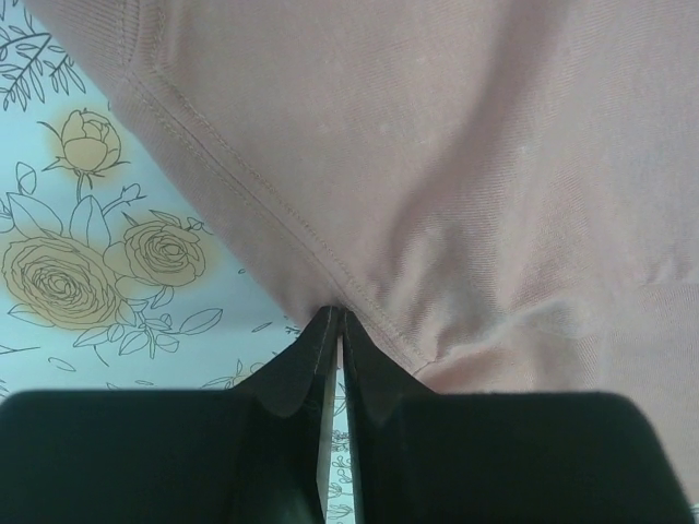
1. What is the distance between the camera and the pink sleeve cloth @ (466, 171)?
Depth: 120 millimetres.
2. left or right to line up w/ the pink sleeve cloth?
I'd say right.
